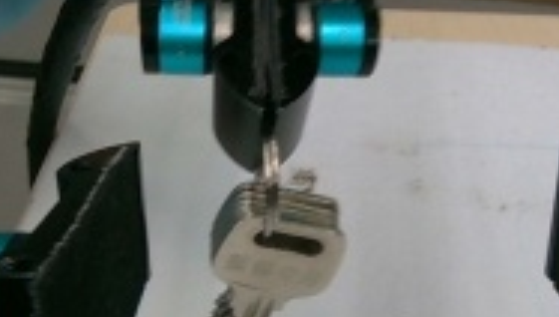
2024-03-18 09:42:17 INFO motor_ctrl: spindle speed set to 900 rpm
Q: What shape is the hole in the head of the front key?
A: It is a long slot with rounded ends.
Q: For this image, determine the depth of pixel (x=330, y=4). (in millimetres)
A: 136 millimeters
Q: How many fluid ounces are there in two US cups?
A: 16 fluid ounces
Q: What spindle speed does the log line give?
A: The log line gives a spindle speed of 900 rpm.
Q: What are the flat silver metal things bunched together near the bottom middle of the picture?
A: They are keys.
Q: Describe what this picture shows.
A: A bunch of silver keys hangs on a metal ring from a black gripper with shiny teal parts, above a pale, slightly marked surface.
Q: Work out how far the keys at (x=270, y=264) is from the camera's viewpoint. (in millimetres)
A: 120 millimeters
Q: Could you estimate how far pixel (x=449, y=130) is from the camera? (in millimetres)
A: 463 millimeters
